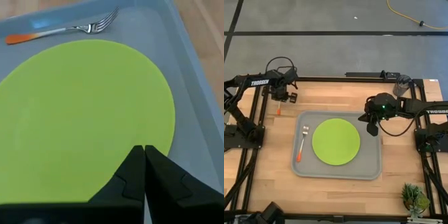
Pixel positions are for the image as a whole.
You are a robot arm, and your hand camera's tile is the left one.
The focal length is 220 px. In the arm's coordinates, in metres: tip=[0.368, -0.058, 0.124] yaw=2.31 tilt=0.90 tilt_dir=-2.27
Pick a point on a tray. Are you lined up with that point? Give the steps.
Tray: pixel (199, 80)
Spot straight below the gripper: (154, 202)
Error right in the picture: about 0.063 m
Error up in the picture: about 0.136 m
Picture right, in the arm's axes = (cos(yaw), sin(yaw)) = (cos(2.31), sin(2.31)) = (-0.674, 0.739)
Picture up, in the arm's axes = (-sin(yaw), cos(yaw)) = (-0.739, -0.674)
Move = error right * picture right + error up * picture up = 0.063 * (-0.674, 0.739) + 0.136 * (-0.739, -0.674) = (-0.143, -0.045) m
New position = tip + move = (0.368, -0.058) + (-0.143, -0.045) = (0.225, -0.103) m
Distance to move = sqrt((-0.143)^2 + (-0.045)^2) = 0.150 m
Lined up (within 0.02 m)? 0.150 >= 0.02, so no
